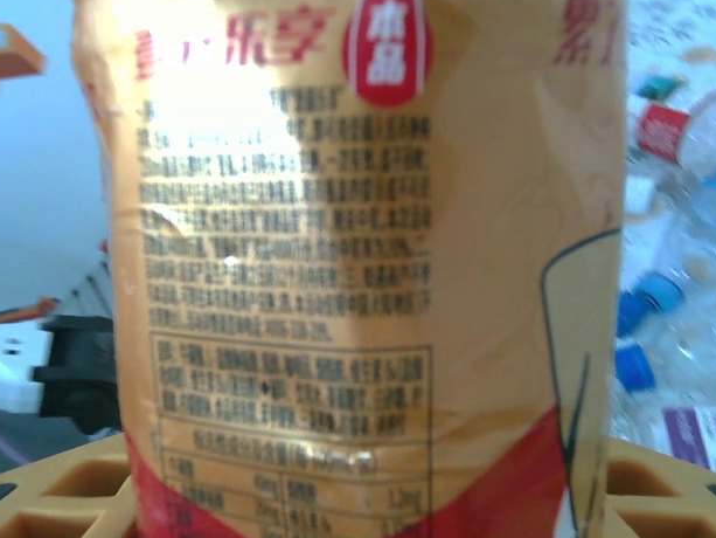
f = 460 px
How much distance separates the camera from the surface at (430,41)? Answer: roughly 4.3 centimeters
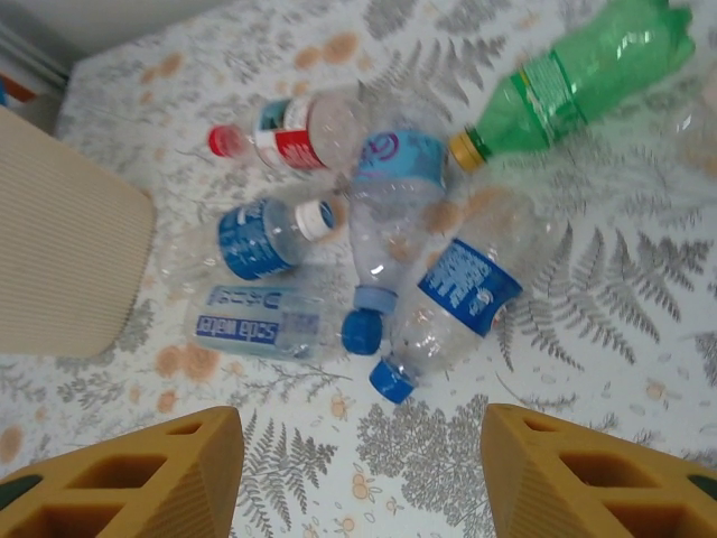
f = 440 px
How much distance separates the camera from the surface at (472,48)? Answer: roughly 38.8 centimeters
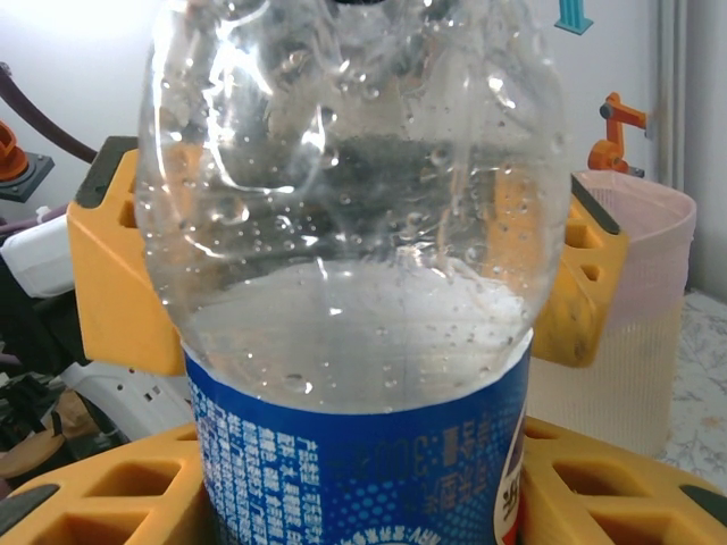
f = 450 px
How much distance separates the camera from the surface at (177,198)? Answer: roughly 6.4 centimeters
